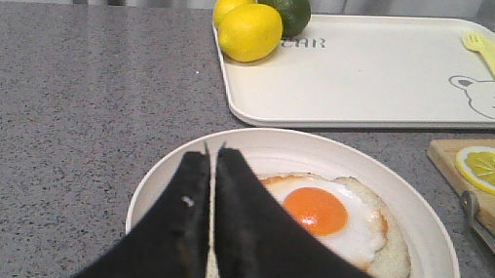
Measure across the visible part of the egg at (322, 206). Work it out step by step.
Actual span: about 8.2 cm
Endpoints: (278, 175), (381, 248)
Span in the image = sqrt((381 - 278)^2 + (248 - 175)^2) = 126 px
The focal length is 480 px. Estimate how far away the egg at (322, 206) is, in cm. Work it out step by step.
Distance from the camera = focal length * actual span / span in the image = 480 * 8.2 / 126 = 31.2 cm
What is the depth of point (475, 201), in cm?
34.5
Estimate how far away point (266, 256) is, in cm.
7.0
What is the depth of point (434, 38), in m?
0.64
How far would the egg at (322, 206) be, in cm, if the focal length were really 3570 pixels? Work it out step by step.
Distance from the camera = focal length * actual span / span in the image = 3570 * 8.2 / 126 = 232.3 cm
